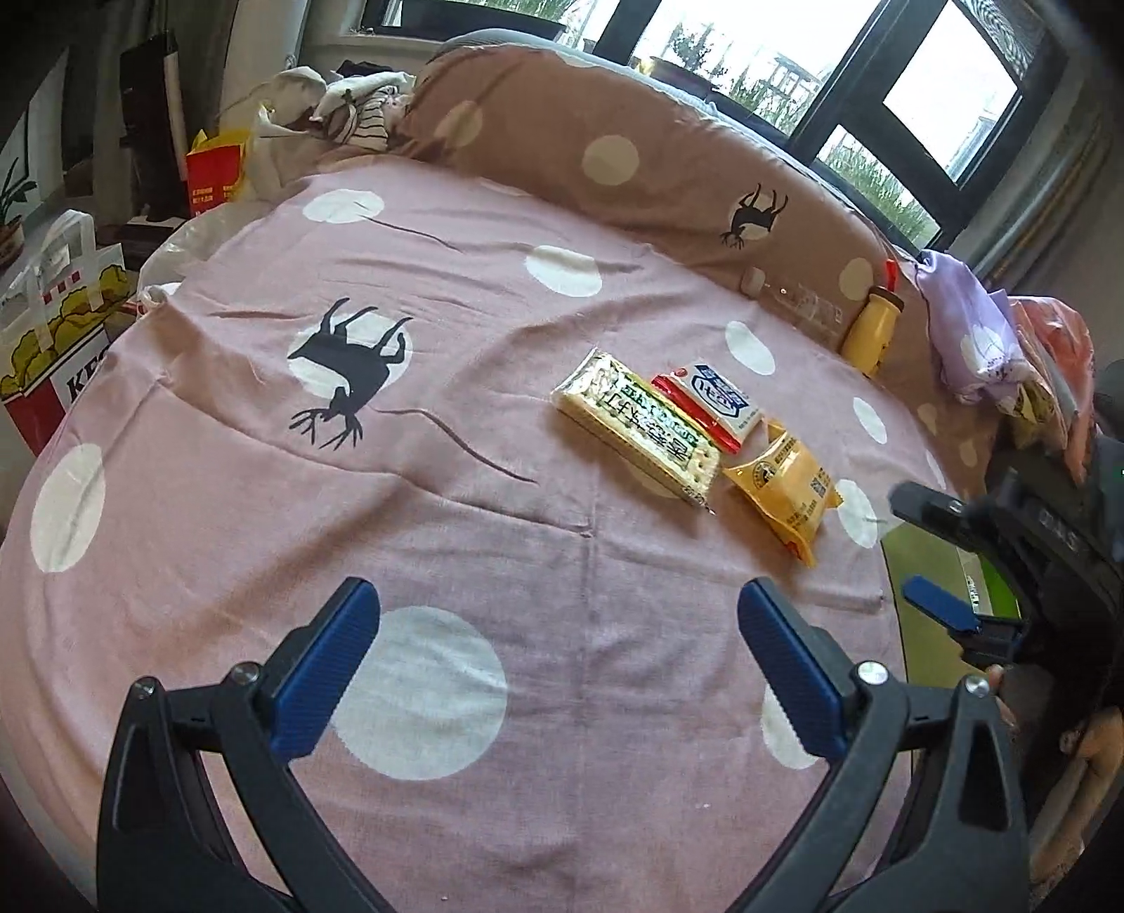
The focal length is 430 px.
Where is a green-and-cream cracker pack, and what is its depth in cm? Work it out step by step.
Pixel: (640, 426)
Opposite edges: (572, 372), (712, 482)
Apparent size = √((712 − 572)² + (482 − 372)²) = 178 px
Actual size ≈ 10.7 cm
Distance = focal length × actual size / apparent size = 430 × 10.7 / 178 = 25.8 cm
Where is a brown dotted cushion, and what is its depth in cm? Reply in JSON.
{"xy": [631, 160], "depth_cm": 43.9}
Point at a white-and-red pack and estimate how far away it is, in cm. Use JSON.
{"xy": [714, 402], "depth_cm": 28.1}
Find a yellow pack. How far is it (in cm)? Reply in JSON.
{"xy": [782, 485], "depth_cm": 24.6}
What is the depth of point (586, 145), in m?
0.427
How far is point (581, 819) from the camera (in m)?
0.128
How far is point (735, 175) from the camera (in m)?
0.441
